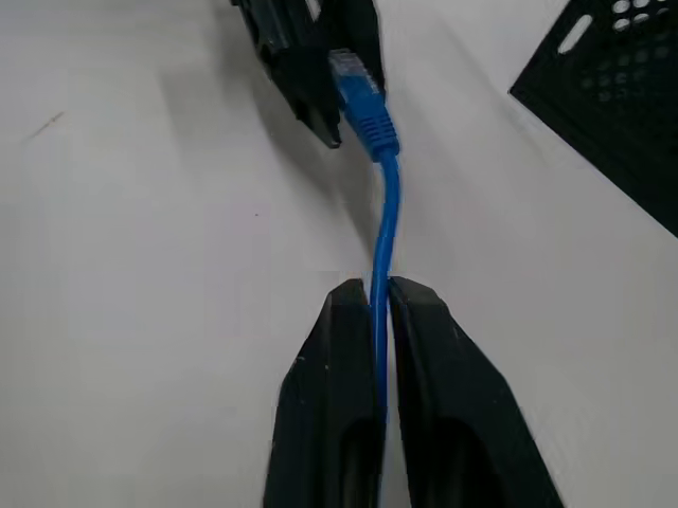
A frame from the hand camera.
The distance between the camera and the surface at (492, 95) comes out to 9.7 inches.
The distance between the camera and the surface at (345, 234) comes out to 6.9 inches.
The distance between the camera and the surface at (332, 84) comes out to 5.6 inches.
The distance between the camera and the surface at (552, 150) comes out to 9.2 inches.
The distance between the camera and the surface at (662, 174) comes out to 8.0 inches.
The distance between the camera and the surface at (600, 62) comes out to 7.8 inches.
